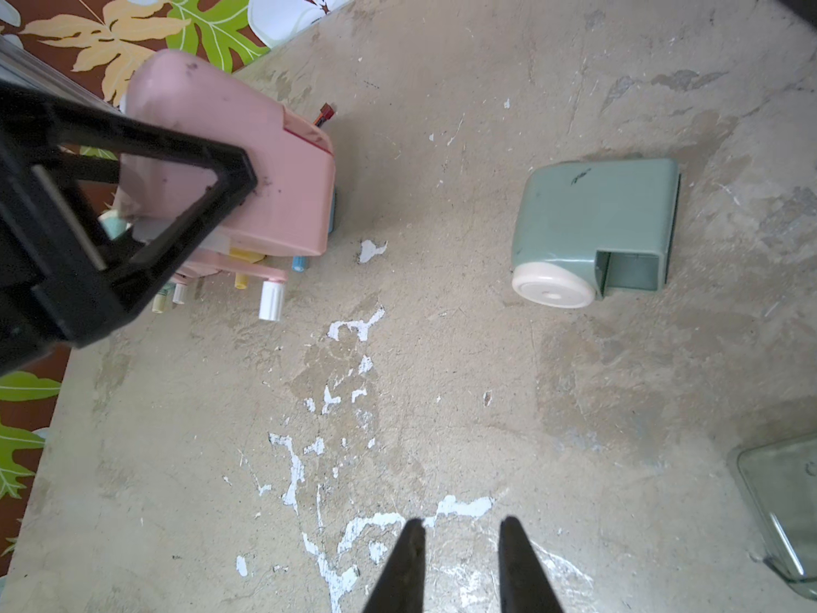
The green sharpener located at <597, 211> width?
Around 79 mm, I'd say.
Where along the depth axis is the green sharpener located at <597, 211>, counting from the camera?
189 mm.
